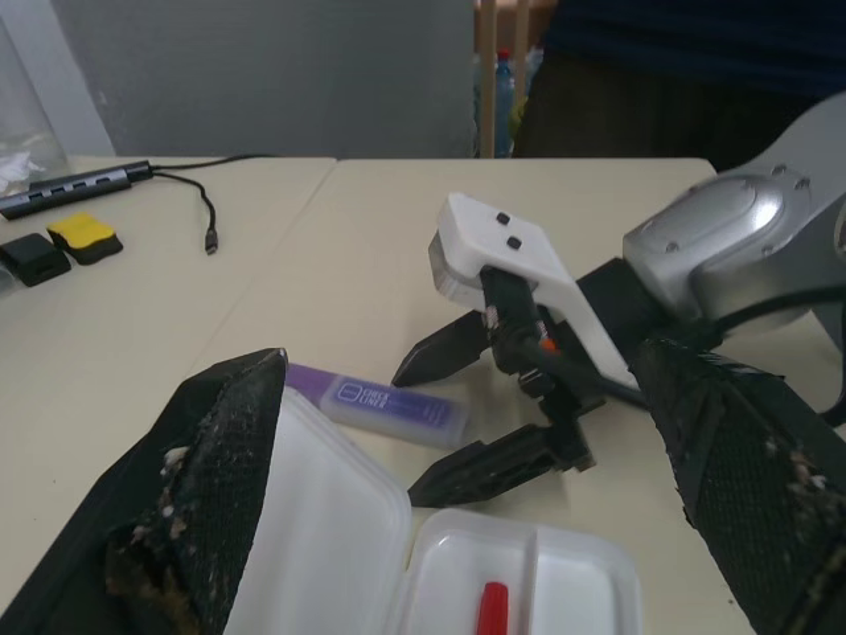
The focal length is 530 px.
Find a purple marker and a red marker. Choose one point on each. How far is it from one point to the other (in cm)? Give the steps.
Purple marker: at (424, 420), depth ≈ 27.6 cm
Red marker: at (495, 598), depth ≈ 20.5 cm
Difference across the image ≈ 6.4 cm
Depth difference = 27.6 - 20.5 = 7.1 cm
Total distance = √(difference across the image² + depth difference²) = √(6.4² + 7.1²) = 9.6 cm
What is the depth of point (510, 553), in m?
0.233
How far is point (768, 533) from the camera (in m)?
0.066
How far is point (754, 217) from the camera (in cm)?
19.8
